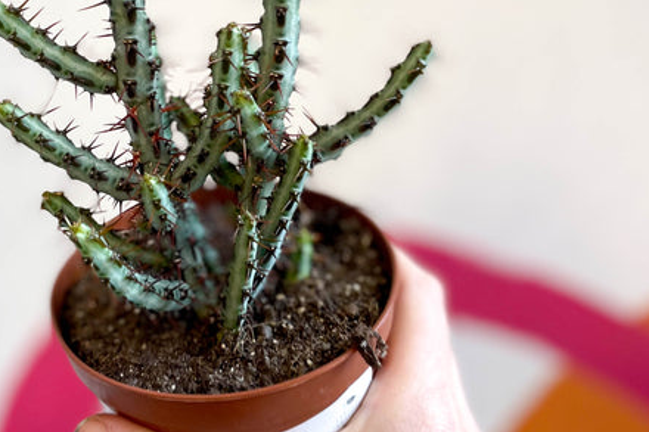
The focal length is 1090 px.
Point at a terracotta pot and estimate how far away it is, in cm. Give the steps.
Pixel: (245, 409)
Edge pixels: (95, 394), (369, 379)
Span in pixels = √((369 − 95)² + (394 − 379)²) = 274 px
Real span ≈ 7.7 cm
Distance = focal length × real span ÷ span in pixels = 1090 × 7.7 ÷ 274 = 30.6 cm
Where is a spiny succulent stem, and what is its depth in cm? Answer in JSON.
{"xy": [205, 129], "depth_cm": 29.3}
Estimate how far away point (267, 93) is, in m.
0.297
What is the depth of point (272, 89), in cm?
29.8
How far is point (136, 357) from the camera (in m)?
0.321
